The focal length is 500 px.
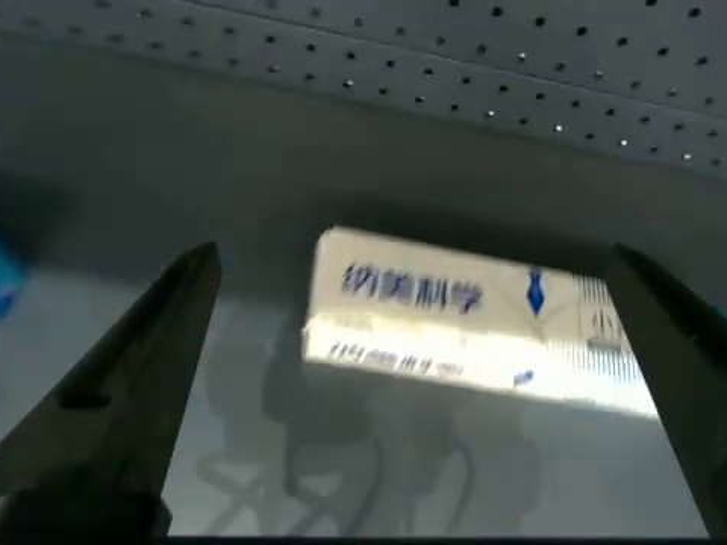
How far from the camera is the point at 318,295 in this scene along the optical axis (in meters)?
0.228

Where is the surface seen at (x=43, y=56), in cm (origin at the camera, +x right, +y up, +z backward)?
(-19.9, 13.4, -32.0)

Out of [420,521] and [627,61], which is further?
[627,61]

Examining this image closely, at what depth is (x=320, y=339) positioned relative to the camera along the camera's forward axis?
9.11 inches

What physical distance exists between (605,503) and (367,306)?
15.4cm

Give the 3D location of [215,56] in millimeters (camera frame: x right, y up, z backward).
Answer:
(-93, 137, -323)

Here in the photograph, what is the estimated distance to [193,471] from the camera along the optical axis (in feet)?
0.724

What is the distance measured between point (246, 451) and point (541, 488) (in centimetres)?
14.2

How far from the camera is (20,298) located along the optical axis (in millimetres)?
246

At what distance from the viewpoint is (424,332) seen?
22.6 centimetres

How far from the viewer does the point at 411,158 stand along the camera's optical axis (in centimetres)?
32.9

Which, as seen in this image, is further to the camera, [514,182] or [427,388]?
[514,182]

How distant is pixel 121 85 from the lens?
0.318 m

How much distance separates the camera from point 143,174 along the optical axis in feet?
0.952

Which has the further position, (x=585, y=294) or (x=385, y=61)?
(x=385, y=61)

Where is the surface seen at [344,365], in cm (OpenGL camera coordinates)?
(-0.9, -4.8, -25.5)

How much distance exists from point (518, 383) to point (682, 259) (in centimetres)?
16.9

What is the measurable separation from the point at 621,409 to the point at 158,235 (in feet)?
0.863

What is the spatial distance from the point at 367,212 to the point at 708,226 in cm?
24.3

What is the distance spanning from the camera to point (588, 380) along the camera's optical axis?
234mm
